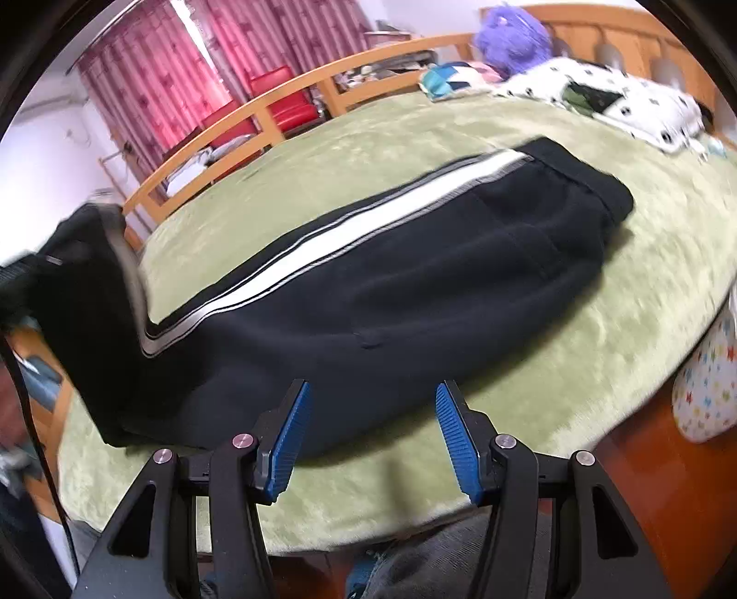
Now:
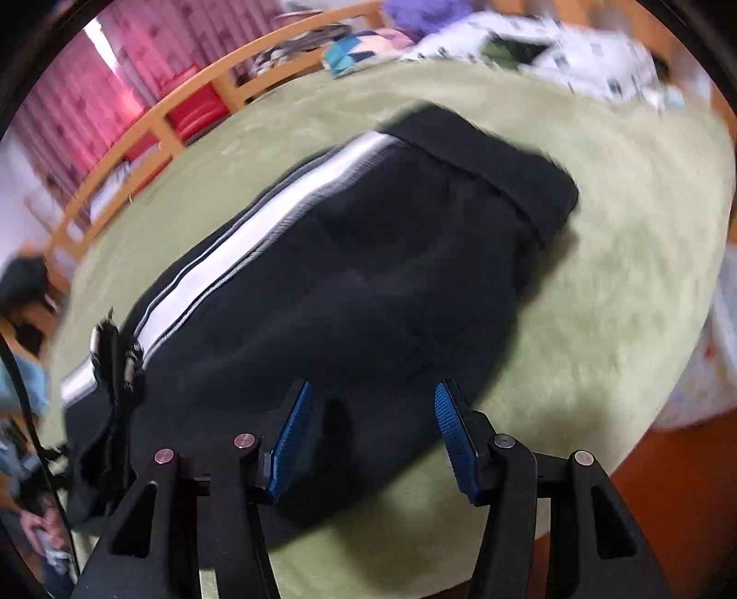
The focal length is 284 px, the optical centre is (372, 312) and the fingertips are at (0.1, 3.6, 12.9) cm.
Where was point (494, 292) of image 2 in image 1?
[590, 247]
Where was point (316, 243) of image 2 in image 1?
[476, 210]
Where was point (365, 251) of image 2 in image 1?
[513, 217]
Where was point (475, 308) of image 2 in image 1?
[581, 252]
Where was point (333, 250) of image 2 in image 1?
[491, 215]
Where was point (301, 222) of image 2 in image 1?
[463, 195]
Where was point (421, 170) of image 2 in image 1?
[547, 176]
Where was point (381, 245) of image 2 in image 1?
[526, 211]
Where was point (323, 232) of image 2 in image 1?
[482, 203]
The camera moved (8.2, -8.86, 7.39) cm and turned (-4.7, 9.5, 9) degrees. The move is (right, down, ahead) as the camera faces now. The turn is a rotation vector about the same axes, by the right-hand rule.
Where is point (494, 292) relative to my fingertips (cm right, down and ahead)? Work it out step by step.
In image 1: (590, 247)
Lens distortion: too large to triangulate
Depth ≈ 13.7 cm
Right of the camera ≈ 6.3 cm
Down from the camera ≈ -1.0 cm
Offset = (right, down, depth) - fingertips = (6.3, -1.0, 13.7) - (0.1, 3.6, 12.9) = (6.2, -4.6, 0.8) cm
Between the fingers? no
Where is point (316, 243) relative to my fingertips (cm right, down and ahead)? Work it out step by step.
In image 1: (476, 210)
Lens distortion: too large to triangulate
Depth ≈ 17.8 cm
Right of the camera ≈ -3.6 cm
Down from the camera ≈ -4.5 cm
Offset = (right, down, depth) - fingertips = (-3.6, -4.5, 17.8) - (0.1, 3.6, 12.9) = (-3.7, -8.1, 4.9) cm
Between the fingers? no
